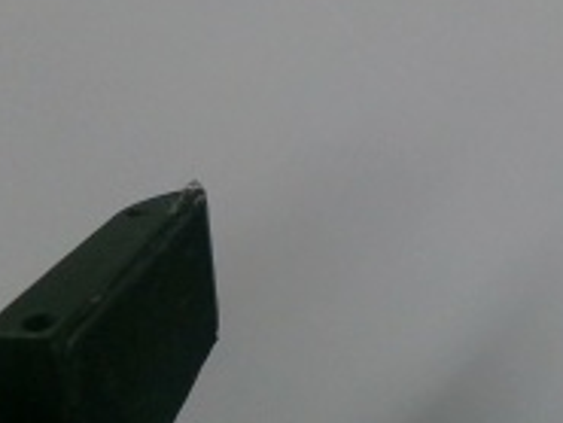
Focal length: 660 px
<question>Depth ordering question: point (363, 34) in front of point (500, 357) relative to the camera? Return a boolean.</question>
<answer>false</answer>
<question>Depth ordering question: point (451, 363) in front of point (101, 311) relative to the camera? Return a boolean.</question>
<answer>false</answer>
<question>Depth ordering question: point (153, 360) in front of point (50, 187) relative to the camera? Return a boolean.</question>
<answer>true</answer>
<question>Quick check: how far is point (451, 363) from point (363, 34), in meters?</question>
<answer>0.133 metres</answer>
